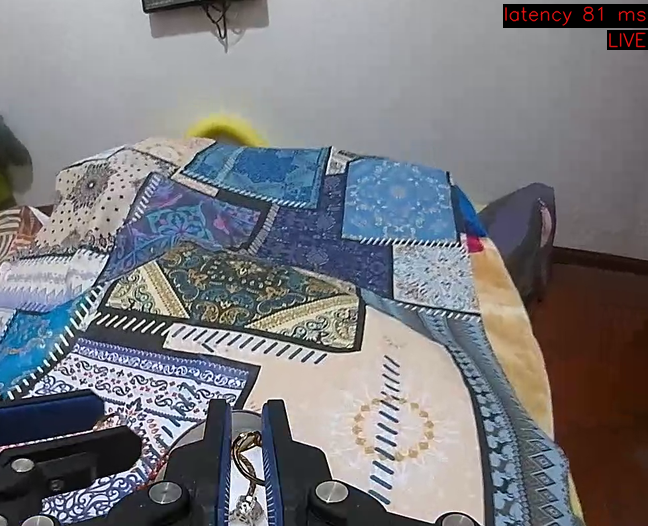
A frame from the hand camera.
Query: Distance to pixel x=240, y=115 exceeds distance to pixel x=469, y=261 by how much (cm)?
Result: It's 76.2 centimeters farther away.
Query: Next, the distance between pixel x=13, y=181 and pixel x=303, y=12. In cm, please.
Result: roughly 144.4 centimeters
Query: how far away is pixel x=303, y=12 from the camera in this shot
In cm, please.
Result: Around 116.8 centimeters.
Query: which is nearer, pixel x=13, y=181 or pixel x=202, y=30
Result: Pixel x=202, y=30, it seems.
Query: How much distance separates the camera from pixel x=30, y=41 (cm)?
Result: Around 113.8 centimeters.
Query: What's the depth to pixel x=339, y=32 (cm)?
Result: It's about 120.4 centimeters away.
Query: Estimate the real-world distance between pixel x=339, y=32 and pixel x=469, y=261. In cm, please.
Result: They're about 97.3 centimeters apart.
